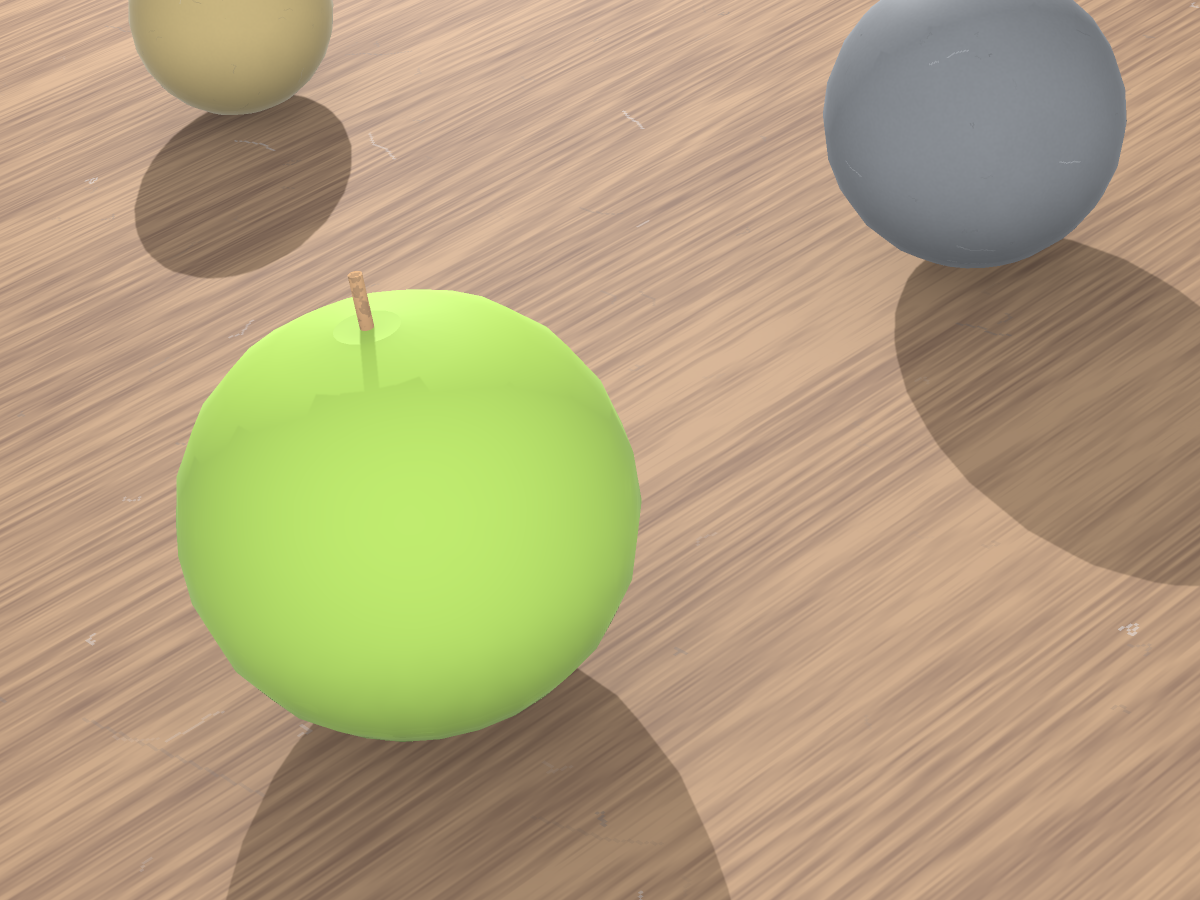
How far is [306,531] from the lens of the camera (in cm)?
41.2

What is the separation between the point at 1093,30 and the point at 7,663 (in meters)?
0.264

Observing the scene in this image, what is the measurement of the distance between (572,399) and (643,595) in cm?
6.7

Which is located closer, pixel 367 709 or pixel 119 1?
pixel 367 709

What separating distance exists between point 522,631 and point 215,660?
91 millimetres

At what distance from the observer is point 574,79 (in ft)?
2.309

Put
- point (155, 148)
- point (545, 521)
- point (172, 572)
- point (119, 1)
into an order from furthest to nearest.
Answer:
point (119, 1)
point (155, 148)
point (172, 572)
point (545, 521)

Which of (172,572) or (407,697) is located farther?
(172,572)

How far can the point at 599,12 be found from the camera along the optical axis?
74.4cm

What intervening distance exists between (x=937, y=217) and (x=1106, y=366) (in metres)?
0.049

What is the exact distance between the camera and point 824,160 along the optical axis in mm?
635

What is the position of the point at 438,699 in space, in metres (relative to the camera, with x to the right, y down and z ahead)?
(-0.027, 0.042, 0.424)

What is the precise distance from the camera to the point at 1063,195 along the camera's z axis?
0.543 m

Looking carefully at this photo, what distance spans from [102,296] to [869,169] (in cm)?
20.2

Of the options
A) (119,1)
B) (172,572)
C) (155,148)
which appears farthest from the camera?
(119,1)

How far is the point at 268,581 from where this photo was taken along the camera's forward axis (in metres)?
0.416

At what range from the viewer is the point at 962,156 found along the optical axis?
534mm

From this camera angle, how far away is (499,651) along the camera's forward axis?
1.380ft

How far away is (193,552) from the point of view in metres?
0.430

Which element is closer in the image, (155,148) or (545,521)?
(545,521)

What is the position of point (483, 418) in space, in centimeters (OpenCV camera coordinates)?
(-1.9, -0.5, 41.6)

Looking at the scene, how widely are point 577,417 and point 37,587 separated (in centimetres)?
14.8

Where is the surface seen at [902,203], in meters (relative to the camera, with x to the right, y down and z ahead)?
(0.065, -0.053, 0.546)
